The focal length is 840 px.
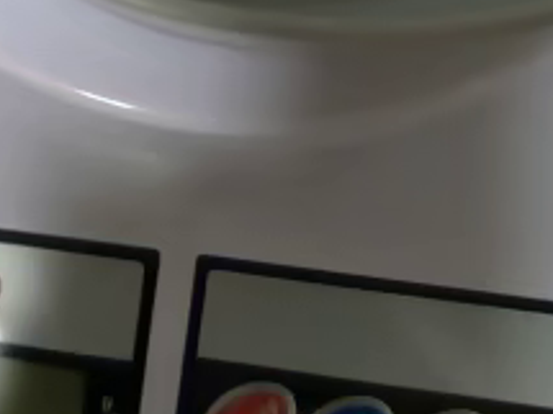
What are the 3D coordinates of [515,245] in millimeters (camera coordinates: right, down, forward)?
(33, 6, 131)

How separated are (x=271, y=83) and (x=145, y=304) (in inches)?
1.46

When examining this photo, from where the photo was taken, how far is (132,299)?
124mm

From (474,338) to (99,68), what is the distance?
0.067 m

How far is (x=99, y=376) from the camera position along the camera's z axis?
0.124 meters

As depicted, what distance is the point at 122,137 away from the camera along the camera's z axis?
0.404 ft

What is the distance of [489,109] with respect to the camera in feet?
0.428

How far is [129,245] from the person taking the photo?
123 mm

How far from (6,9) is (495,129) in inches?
2.86

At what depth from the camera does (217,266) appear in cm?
12.5

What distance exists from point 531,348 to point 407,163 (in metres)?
0.032

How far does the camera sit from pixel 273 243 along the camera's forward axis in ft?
0.414

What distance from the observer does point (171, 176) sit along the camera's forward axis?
12.4 centimetres

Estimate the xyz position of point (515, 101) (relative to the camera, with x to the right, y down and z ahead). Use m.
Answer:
(0.033, -0.015, 0.131)

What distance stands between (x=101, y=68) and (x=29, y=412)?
53 mm

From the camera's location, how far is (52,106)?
0.122 m

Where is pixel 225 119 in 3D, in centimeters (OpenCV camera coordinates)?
(-0.8, -1.3, 12.4)
